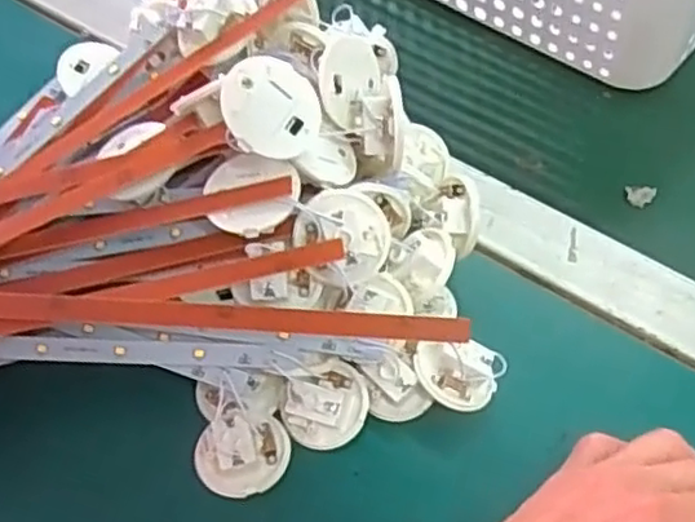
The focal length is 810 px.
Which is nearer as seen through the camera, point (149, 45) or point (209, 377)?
point (209, 377)

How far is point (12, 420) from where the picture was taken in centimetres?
35.9

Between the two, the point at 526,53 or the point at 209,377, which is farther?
the point at 526,53

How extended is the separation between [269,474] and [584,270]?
0.570 feet

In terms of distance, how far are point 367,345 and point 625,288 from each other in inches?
5.14

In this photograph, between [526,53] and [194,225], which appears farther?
[526,53]

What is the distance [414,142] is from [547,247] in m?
0.081

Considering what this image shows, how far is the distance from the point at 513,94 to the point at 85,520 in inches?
12.14

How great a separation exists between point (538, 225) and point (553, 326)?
57 mm

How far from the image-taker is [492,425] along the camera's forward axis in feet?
1.115

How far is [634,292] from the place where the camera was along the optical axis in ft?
1.200

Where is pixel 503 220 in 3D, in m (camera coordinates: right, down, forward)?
(0.078, -0.019, 0.395)

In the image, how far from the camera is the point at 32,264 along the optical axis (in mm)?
360

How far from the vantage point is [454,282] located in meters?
0.374

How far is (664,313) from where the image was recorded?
1.176 ft

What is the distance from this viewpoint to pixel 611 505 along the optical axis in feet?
0.822

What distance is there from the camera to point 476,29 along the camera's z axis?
0.487 m

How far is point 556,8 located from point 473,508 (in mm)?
264

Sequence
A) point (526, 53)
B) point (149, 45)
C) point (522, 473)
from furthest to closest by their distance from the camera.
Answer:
1. point (526, 53)
2. point (149, 45)
3. point (522, 473)

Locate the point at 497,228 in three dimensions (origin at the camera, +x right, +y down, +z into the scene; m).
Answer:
(0.075, -0.015, 0.393)

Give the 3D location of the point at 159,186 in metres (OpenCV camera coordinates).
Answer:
(-0.076, -0.029, 0.347)

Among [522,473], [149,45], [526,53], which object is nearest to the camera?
[522,473]

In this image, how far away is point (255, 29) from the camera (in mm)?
376
